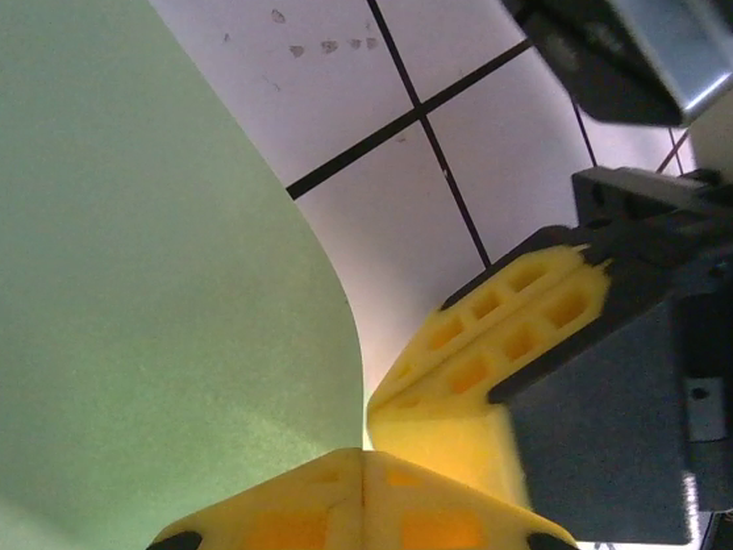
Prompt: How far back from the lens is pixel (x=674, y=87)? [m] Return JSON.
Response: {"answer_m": 0.096}

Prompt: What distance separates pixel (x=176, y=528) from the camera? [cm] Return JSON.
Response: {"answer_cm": 6.4}

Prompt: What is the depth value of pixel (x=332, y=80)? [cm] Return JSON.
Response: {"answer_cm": 15.0}

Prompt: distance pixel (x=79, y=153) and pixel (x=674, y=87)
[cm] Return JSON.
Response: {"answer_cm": 11.5}

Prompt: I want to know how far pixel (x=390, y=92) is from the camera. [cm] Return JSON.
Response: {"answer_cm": 16.5}

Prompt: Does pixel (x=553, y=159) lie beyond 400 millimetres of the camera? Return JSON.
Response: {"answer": false}

